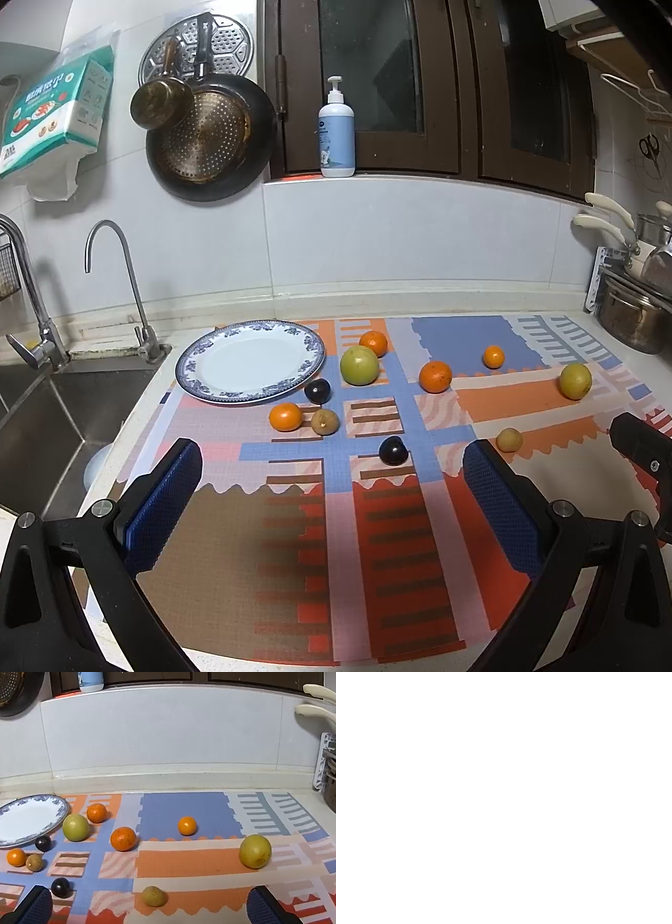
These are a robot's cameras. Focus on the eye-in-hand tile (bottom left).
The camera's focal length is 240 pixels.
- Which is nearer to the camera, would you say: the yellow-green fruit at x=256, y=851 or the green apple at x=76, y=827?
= yellow-green fruit
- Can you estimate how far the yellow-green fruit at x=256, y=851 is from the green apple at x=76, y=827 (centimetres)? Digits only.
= 28.6
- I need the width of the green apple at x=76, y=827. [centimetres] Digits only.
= 4.9
